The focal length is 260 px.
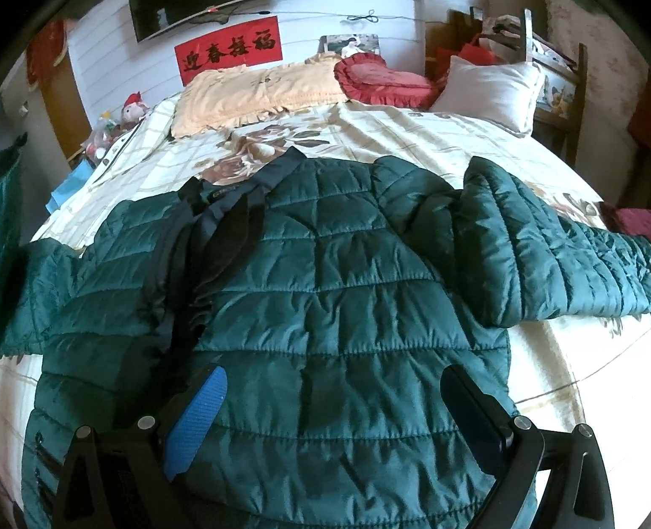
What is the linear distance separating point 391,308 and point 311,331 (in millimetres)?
52

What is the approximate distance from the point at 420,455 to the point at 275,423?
77 millimetres

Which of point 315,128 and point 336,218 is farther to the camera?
point 315,128

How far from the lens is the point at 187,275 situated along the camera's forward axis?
0.622 ft

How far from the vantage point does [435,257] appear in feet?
0.557

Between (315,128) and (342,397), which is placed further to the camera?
(315,128)

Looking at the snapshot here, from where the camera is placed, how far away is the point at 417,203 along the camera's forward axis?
0.210 metres

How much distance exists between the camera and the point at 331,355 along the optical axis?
0.144 m

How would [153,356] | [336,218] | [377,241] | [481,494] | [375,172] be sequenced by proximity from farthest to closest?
[375,172] → [336,218] → [377,241] → [153,356] → [481,494]

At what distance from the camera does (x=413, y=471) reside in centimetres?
9.1

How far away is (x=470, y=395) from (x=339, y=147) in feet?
1.280

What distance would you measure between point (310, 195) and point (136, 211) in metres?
0.243

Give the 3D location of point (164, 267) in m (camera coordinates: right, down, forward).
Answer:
(-0.145, -0.001, 0.203)

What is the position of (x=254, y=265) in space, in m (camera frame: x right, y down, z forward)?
(-0.055, 0.000, 0.200)

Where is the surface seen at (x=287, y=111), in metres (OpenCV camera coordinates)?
(-0.129, -0.529, 0.779)

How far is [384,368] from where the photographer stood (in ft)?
0.438

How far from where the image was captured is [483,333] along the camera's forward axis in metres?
0.137

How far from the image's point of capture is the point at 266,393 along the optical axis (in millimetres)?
128

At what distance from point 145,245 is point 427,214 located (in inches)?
10.81

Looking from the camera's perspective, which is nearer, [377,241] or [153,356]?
[153,356]

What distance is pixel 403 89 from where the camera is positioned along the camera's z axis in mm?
713

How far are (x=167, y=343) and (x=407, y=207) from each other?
0.212 metres

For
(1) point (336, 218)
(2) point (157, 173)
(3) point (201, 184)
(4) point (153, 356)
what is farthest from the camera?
(2) point (157, 173)
